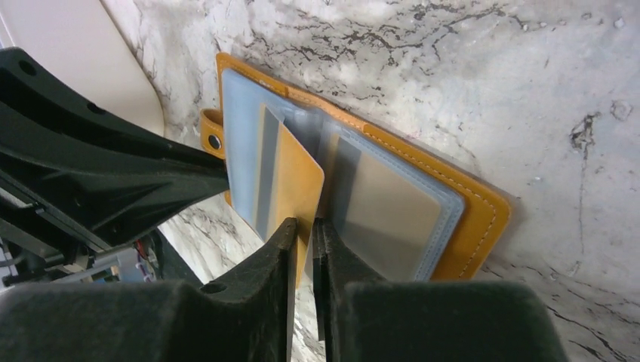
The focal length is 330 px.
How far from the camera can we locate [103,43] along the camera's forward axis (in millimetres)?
280

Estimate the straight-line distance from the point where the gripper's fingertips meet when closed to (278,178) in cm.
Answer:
2.5

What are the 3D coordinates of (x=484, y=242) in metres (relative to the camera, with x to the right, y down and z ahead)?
(0.051, 0.018, 0.101)

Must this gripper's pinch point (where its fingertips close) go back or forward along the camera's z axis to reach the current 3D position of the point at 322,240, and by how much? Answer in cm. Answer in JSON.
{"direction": "back", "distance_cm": 3.9}

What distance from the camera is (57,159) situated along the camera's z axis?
146 millimetres

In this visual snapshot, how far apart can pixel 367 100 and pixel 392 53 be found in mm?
19

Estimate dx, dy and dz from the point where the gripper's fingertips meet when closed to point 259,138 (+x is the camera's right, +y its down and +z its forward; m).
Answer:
(-0.024, -0.040, 0.009)

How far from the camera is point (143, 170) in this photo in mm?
174

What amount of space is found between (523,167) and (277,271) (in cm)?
7.4

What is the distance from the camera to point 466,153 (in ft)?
0.335

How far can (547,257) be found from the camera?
3.69 inches

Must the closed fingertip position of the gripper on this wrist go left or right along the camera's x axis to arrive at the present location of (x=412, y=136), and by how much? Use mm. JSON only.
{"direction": "right", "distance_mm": 38}

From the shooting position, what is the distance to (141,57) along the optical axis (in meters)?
0.284

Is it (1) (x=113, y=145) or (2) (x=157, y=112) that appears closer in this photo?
(1) (x=113, y=145)

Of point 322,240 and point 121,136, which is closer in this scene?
point 322,240

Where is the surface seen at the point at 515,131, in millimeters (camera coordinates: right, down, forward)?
(54, -14, 91)

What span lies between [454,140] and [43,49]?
12.15 inches

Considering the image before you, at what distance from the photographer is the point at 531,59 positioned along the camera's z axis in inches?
3.27

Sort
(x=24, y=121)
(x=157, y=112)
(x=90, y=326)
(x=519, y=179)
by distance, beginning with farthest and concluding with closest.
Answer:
1. (x=157, y=112)
2. (x=24, y=121)
3. (x=519, y=179)
4. (x=90, y=326)

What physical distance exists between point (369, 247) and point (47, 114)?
0.170 metres

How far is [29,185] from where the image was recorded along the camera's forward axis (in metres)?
0.146

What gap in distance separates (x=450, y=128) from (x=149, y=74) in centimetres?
27.4

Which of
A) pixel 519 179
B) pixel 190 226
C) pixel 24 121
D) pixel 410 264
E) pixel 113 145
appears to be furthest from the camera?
pixel 190 226

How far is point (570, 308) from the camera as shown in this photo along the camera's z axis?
9.3 centimetres

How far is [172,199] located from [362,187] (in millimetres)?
129

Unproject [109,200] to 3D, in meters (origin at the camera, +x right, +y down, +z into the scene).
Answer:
(-0.120, 0.010, 0.183)

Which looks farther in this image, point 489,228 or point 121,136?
point 121,136
